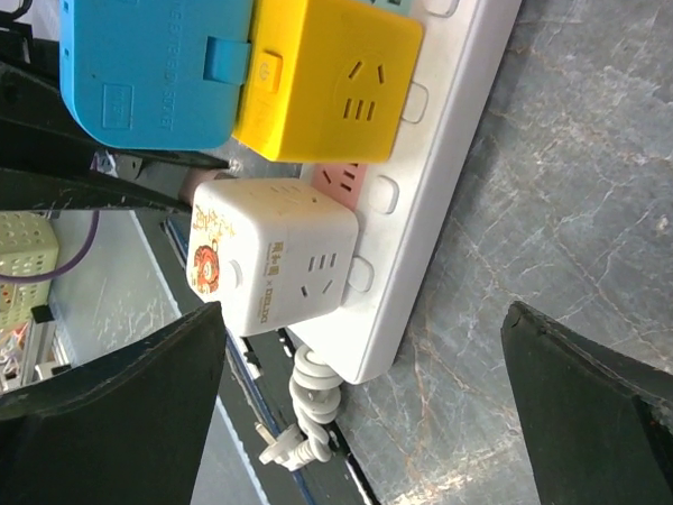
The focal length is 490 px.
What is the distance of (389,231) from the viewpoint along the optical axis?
216mm

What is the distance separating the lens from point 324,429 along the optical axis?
320 millimetres

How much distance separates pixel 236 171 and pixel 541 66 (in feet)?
0.57

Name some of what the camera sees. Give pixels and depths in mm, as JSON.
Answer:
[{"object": "strip", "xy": [458, 153], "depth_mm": 207}]

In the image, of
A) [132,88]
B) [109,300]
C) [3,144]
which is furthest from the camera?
[109,300]

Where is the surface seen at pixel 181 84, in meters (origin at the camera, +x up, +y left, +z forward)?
(0.056, 0.051, 0.164)

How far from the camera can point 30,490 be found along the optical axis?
0.07 metres

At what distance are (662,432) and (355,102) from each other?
149 millimetres

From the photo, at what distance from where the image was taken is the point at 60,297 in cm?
74.5

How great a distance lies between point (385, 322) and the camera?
0.23 meters

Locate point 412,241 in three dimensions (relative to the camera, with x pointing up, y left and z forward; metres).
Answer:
(0.005, -0.034, 0.215)

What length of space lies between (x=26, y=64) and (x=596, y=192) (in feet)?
0.85

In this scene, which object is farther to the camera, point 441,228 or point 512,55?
point 441,228

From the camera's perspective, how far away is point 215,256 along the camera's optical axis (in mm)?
216

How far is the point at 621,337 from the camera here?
0.18 meters

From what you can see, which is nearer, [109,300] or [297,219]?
[297,219]

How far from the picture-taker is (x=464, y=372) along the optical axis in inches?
9.28

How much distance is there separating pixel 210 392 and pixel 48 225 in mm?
698
